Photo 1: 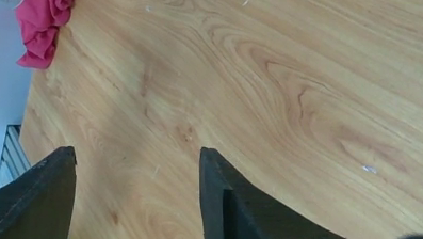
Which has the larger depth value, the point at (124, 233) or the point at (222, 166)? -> the point at (124, 233)
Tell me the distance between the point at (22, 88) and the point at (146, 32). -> 43.6 cm
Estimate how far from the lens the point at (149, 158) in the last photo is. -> 48.7 cm
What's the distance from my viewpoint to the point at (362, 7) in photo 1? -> 30.6 cm
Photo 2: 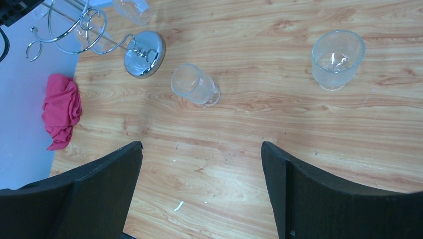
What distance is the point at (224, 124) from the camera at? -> 49.1 cm
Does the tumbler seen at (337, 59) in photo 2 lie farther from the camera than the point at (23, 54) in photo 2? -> no
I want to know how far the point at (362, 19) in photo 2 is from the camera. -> 40.5 cm
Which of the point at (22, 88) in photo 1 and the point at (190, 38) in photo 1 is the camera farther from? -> the point at (22, 88) in photo 1
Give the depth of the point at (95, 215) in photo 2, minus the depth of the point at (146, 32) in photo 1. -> -40.2 cm
